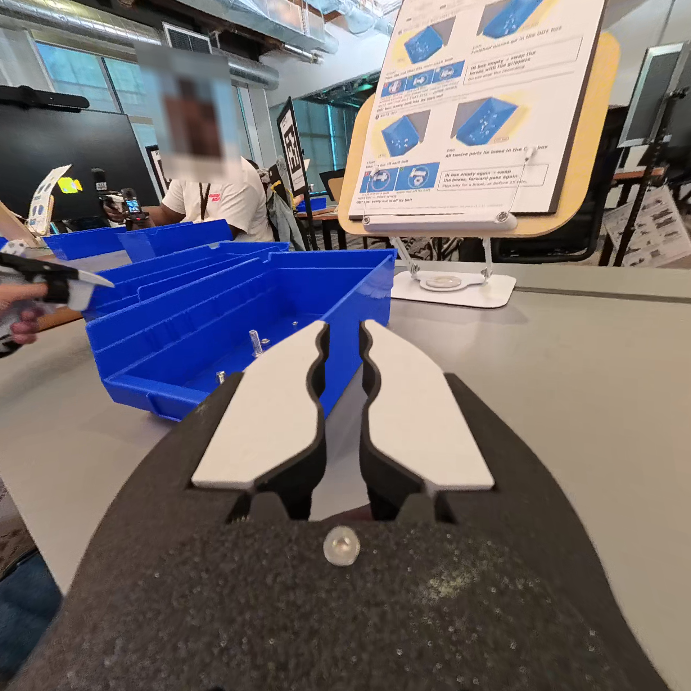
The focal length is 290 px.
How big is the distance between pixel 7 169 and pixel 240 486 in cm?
420.3

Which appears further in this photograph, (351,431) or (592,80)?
(592,80)

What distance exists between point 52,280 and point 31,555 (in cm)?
33.7

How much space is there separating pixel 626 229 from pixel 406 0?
1.457 metres

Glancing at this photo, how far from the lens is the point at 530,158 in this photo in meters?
0.354

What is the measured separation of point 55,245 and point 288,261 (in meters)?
1.489

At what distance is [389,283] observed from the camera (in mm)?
374

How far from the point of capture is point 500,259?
5.512ft

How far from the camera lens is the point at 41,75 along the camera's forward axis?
325.3 cm

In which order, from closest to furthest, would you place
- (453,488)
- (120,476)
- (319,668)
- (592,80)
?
(319,668)
(453,488)
(120,476)
(592,80)

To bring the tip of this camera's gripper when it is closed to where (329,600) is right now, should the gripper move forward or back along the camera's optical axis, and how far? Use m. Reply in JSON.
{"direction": "back", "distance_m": 0.100}

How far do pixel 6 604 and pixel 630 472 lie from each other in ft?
1.748

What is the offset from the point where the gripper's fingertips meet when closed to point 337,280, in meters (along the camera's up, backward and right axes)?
(0.087, -0.290, -0.012)

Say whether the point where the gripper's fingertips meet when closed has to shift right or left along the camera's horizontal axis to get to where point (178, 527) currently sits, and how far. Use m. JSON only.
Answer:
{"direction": "left", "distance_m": 0.031}

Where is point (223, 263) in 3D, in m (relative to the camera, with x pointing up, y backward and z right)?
(0.163, -0.574, -0.242)

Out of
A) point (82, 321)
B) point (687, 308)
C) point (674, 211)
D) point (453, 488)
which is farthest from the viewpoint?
point (674, 211)

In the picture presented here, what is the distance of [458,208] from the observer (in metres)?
0.392

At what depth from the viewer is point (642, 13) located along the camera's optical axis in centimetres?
391.6

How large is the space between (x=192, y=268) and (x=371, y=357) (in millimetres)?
608

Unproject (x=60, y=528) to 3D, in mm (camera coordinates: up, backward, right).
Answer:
(-125, -198, -195)

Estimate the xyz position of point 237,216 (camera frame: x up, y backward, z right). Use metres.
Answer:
(0.571, -1.281, -0.476)

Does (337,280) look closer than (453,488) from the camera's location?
No

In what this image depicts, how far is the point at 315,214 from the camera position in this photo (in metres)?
2.890

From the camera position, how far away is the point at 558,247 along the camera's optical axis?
5.341 feet

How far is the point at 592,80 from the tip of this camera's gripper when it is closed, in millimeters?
443

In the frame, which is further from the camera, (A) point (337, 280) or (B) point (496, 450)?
(A) point (337, 280)

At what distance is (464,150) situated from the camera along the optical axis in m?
0.394
